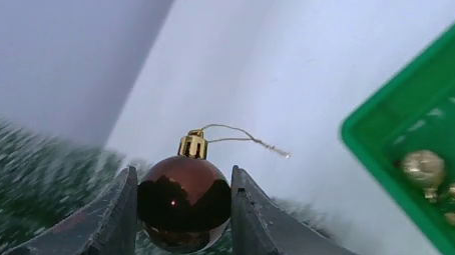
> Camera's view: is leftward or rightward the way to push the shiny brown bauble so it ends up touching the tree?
Leftward.
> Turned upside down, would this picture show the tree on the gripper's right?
Yes.
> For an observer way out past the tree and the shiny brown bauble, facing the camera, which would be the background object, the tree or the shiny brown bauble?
The shiny brown bauble.
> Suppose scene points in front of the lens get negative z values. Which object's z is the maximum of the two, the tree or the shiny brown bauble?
The shiny brown bauble.
